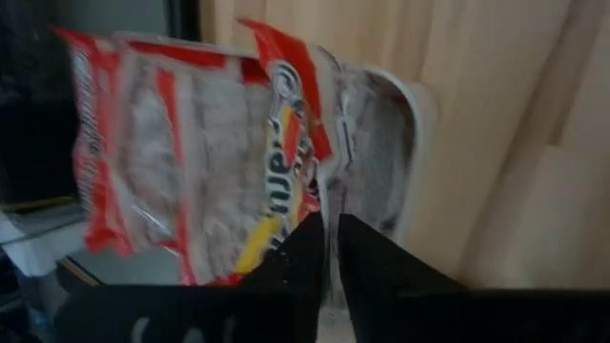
Q1. Need to know if the point at (382,244) is further from the camera than the point at (184,59). (yes/no)
A1. no

Q2. Distance from the point at (184,59) to the point at (586,143)? No need to be exact.
A2. 20 cm

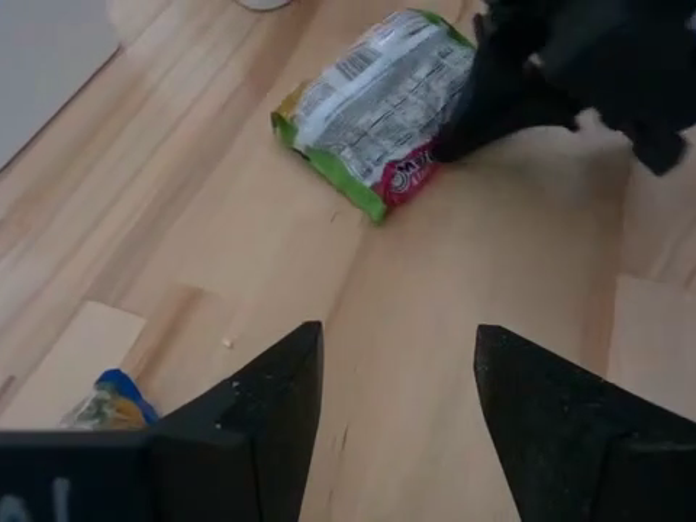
Q3. Need to know if the point at (435,93) is further from the camera than the point at (353,428). (yes/no)
A3. yes

Q4. Distance from the point at (354,239) to the point at (435,93)? No need to be exact.
A4. 11 cm

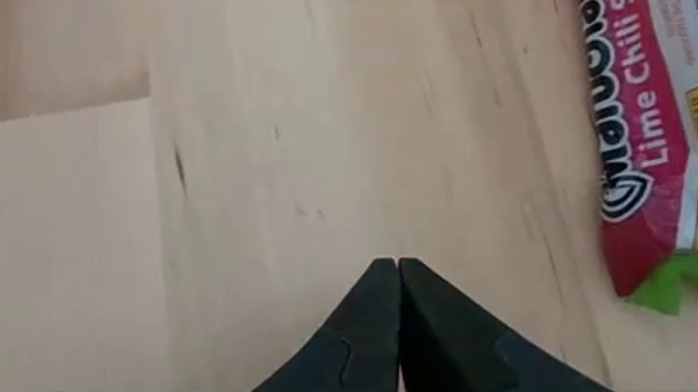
Q5. Need to know if the point at (70,29) is further from the camera than the point at (110,333). (yes/no)
A5. yes

Q6. Distance from the point at (195,271) to the point at (70,29)? No need to be exact.
A6. 7 cm

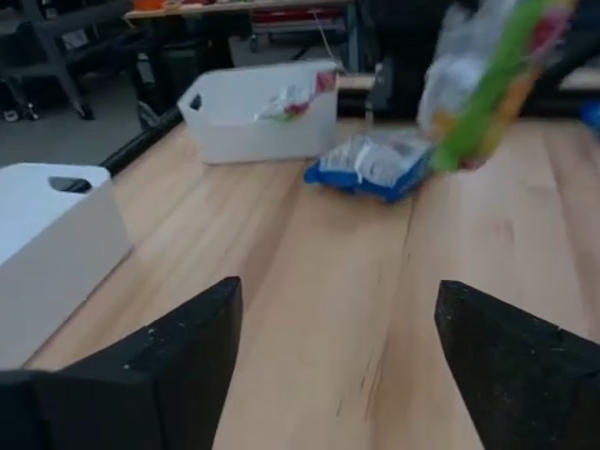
Q7. Need to know if the point at (321,269) is further from the camera than the point at (435,116). (yes/no)
A7. yes

Q8. Distance from the point at (575,123) to the point at (340,214)? No need to be exact.
A8. 35 cm

